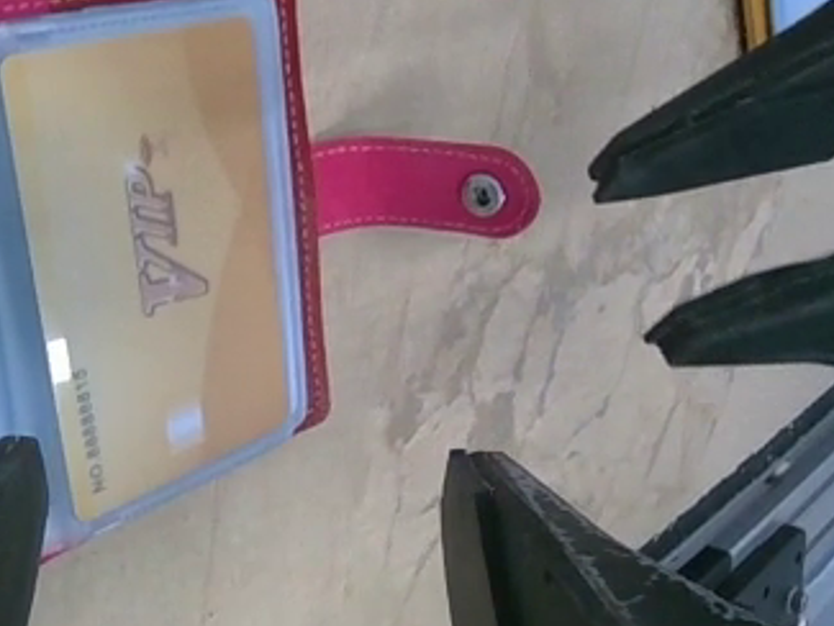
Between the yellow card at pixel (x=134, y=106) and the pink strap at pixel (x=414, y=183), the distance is 0.076 m.
